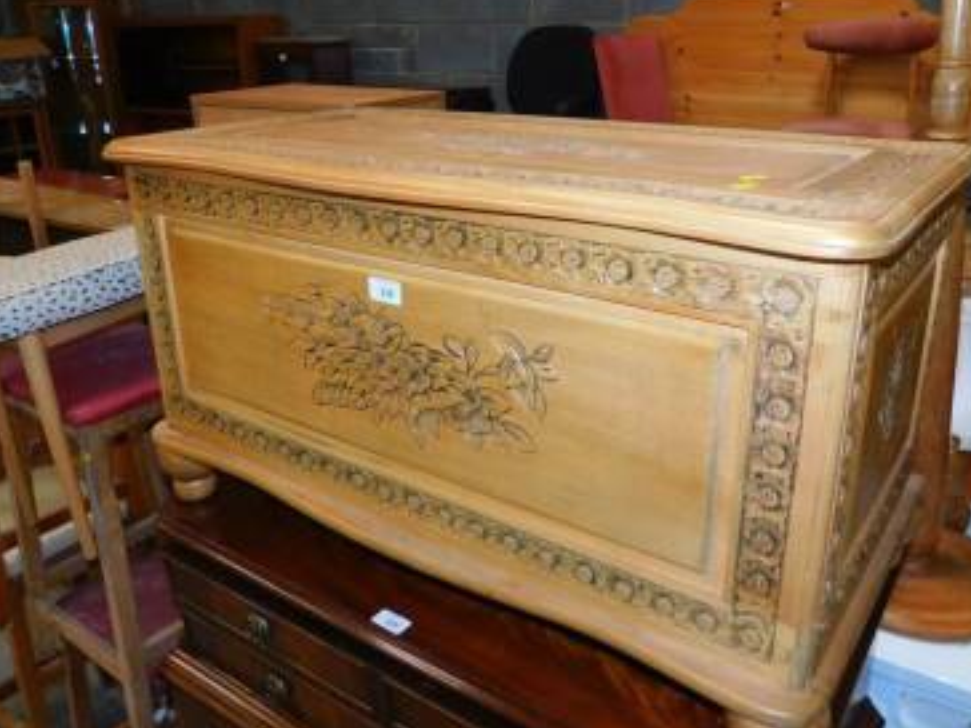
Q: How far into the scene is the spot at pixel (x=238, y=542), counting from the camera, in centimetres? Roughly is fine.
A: It's about 144 centimetres away.
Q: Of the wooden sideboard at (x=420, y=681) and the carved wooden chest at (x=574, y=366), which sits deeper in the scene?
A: That would be the wooden sideboard.
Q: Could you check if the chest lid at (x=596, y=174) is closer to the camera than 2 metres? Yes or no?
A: yes
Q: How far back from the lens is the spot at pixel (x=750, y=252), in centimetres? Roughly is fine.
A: Roughly 90 centimetres.
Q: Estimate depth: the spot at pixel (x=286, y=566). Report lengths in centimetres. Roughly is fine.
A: I'd say 139 centimetres.
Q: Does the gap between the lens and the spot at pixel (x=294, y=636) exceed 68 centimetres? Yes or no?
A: yes
